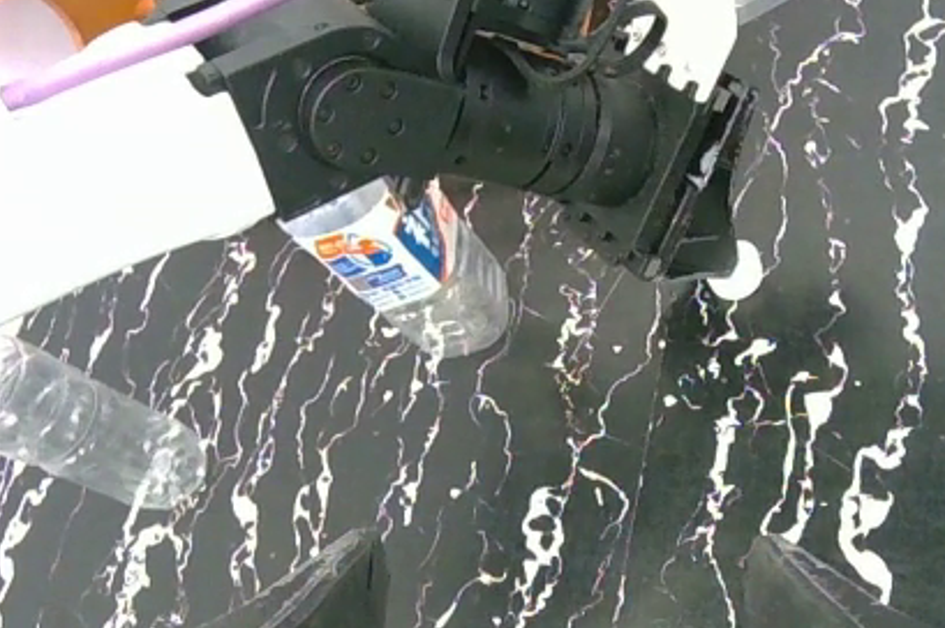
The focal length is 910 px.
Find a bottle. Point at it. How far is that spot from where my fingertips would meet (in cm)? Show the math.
Where the fingertips would meet: pixel (557, 557), depth ≈ 14.9 cm
Bottle: pixel (412, 262), depth ≈ 47.5 cm
Forward = object depth − fingertip depth = 47.5 − 14.9 = 32.6 cm
Right of the fingertips ≈ -8.0 cm
Down from the fingertips ≈ -11.2 cm
Distance = √(forward² + right² + down²) = √(32.6² + (-8.0)² + (-11.2)²) = 35.4 cm
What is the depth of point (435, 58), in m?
0.313
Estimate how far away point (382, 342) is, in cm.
59.7
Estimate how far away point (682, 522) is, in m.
0.469
